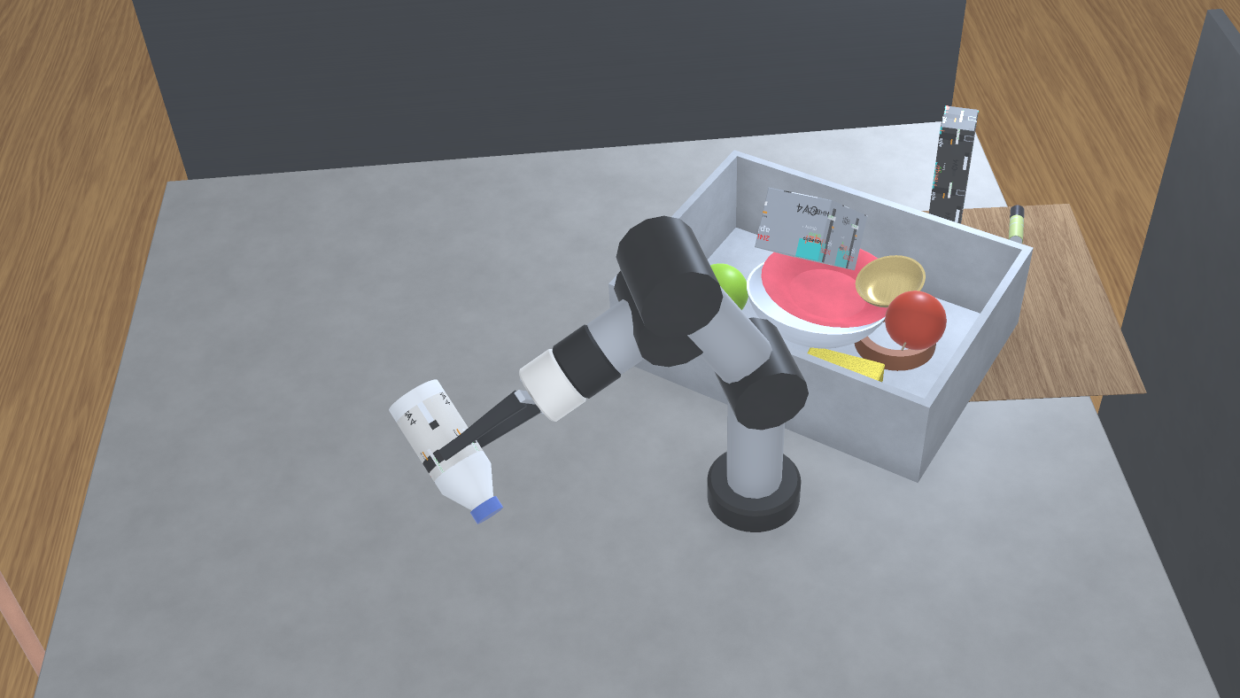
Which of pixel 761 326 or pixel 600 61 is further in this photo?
pixel 600 61

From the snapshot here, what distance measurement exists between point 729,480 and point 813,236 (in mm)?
279

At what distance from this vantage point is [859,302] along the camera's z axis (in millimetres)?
1709

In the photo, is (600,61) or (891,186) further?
(600,61)

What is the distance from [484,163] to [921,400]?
0.810 meters

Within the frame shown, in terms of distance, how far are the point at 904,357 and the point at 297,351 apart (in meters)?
0.744

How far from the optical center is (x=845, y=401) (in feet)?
5.148

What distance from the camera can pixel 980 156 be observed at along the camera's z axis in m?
2.013

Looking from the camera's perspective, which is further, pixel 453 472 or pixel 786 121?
pixel 786 121

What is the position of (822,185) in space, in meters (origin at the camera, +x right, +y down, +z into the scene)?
(0.252, -0.204, 1.788)

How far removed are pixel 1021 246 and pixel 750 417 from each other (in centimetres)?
46.8

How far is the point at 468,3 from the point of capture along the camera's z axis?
2032 millimetres

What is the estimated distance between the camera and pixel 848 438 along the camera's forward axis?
160.5 centimetres

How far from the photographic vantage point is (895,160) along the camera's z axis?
6.609 feet

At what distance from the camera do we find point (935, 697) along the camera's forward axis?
1.391m

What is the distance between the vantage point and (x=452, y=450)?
1.369 m

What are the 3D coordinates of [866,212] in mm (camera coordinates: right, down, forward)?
(305, -169, 1775)
